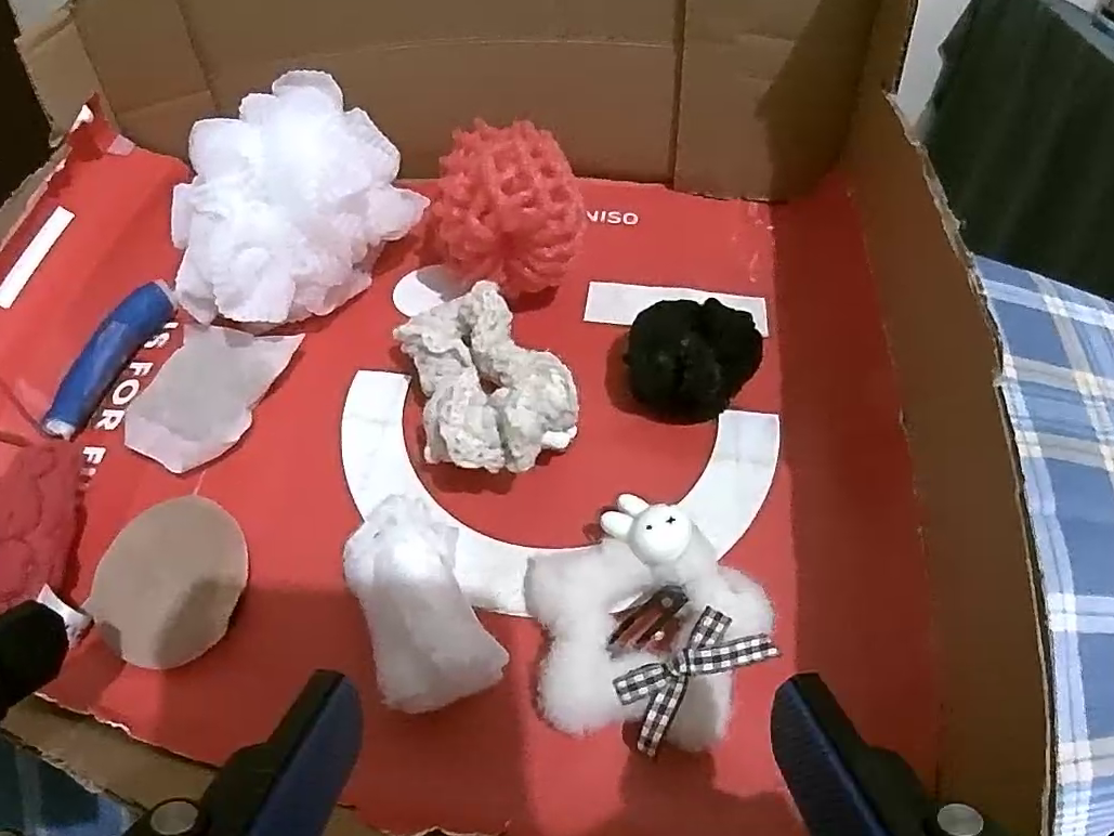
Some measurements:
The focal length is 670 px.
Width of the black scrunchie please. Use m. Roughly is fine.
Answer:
roughly 0.04 m
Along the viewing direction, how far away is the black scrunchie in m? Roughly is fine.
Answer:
Somewhere near 0.18 m.
